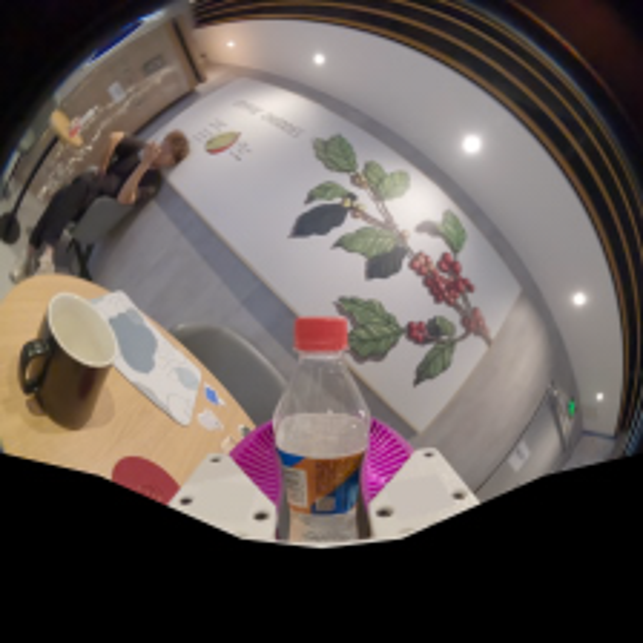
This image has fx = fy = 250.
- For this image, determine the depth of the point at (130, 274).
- roughly 1.26m
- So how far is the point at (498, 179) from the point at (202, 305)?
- roughly 1.91m
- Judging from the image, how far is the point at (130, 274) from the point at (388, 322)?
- roughly 1.62m
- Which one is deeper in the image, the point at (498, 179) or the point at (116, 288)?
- the point at (116, 288)
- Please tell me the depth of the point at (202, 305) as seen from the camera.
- roughly 1.27m
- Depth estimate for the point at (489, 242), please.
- roughly 1.35m
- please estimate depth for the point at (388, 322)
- roughly 1.27m
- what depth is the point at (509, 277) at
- roughly 1.31m
